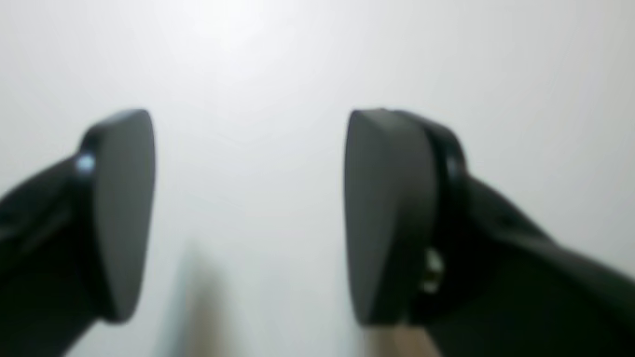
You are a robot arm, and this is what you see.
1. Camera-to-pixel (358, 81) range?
Its depth is about 17 cm.
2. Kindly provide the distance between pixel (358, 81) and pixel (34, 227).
My estimate is 12 cm.
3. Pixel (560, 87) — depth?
Maybe 17 cm.
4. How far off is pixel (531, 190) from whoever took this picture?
Estimated at 16 cm.
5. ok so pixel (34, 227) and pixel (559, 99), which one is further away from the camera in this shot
I think pixel (559, 99).
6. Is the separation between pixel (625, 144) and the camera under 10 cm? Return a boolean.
false
